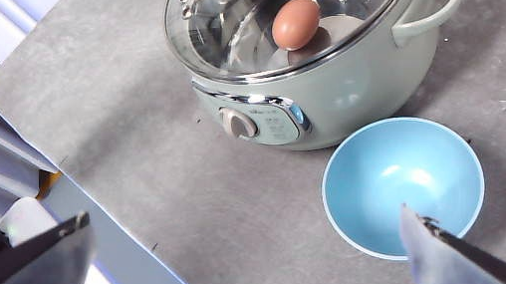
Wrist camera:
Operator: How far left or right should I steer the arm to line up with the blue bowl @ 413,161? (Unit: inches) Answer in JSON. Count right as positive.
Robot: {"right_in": 5.5}
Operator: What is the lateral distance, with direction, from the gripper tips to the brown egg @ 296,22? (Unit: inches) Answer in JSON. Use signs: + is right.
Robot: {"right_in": 1.7}
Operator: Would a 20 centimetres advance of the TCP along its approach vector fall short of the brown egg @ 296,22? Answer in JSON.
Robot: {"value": true}
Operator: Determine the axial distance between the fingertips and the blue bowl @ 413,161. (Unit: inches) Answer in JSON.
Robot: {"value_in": 9.5}
